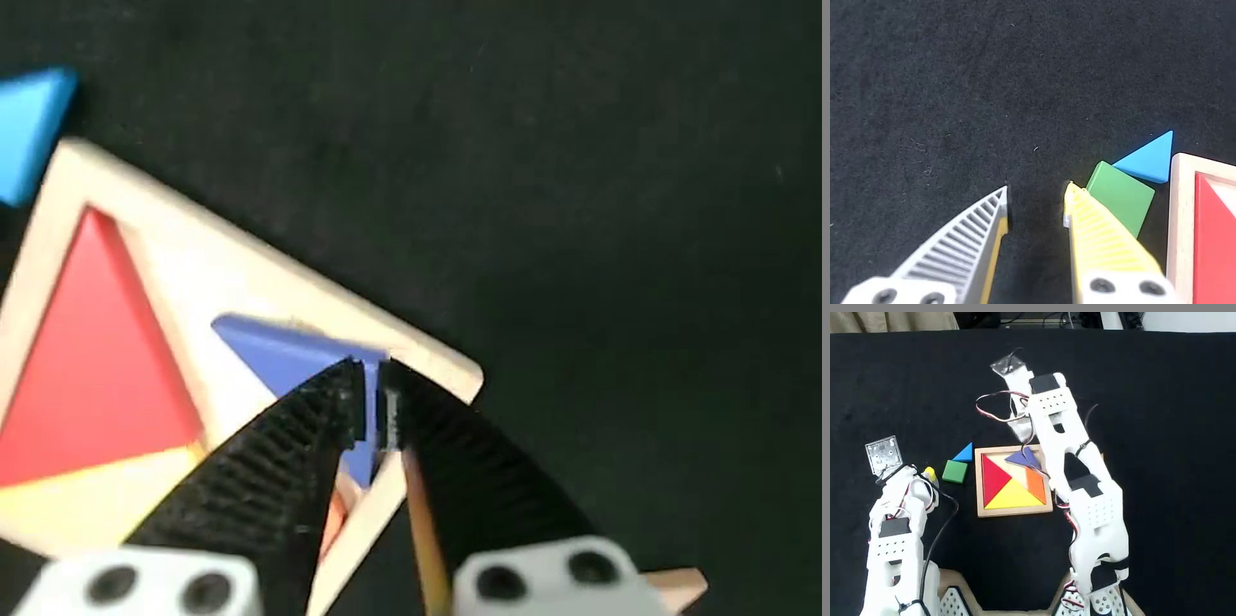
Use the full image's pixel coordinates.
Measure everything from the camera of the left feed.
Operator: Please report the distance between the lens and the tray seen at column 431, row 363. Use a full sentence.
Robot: The camera sees the tray seen at column 431, row 363 at a depth of 0.160 m.
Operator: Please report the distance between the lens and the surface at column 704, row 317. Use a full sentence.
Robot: The camera sees the surface at column 704, row 317 at a depth of 0.166 m.
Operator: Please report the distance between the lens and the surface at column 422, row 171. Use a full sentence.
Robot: The camera sees the surface at column 422, row 171 at a depth of 0.151 m.
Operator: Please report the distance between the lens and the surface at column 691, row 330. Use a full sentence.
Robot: The camera sees the surface at column 691, row 330 at a depth of 0.167 m.
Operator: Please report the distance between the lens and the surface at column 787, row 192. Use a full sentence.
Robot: The camera sees the surface at column 787, row 192 at a depth of 0.154 m.
